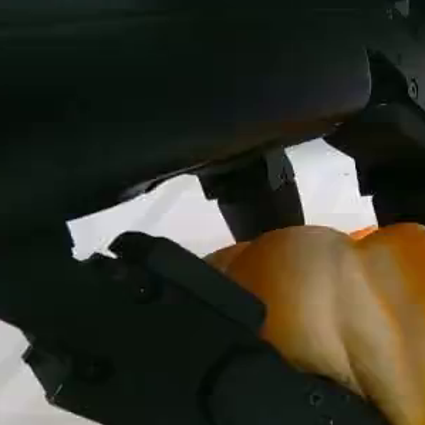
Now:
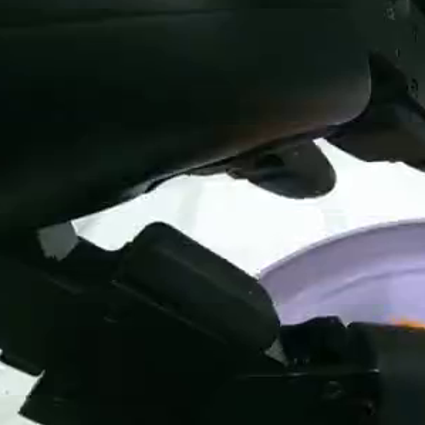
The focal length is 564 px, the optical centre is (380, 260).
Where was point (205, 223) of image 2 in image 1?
out of view
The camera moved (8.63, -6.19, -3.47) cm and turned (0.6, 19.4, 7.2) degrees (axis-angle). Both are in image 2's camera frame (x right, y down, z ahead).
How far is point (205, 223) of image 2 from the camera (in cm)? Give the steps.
In image 1: out of view, so can't triangulate
Depth: about 33.7 cm
